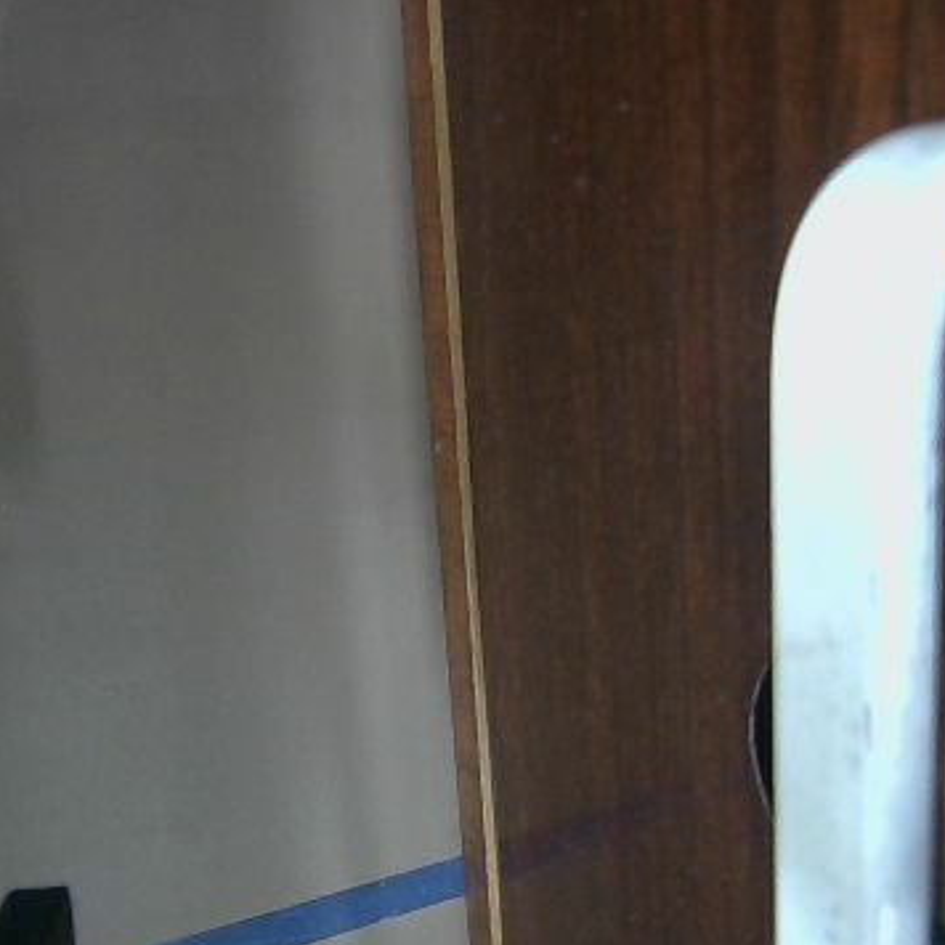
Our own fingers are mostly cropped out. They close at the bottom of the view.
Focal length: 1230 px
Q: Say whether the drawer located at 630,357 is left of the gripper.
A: Nope.
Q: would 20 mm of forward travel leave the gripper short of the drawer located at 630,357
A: Yep.
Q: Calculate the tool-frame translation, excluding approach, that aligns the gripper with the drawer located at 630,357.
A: Right: 32 mm, then up: 71 mm.
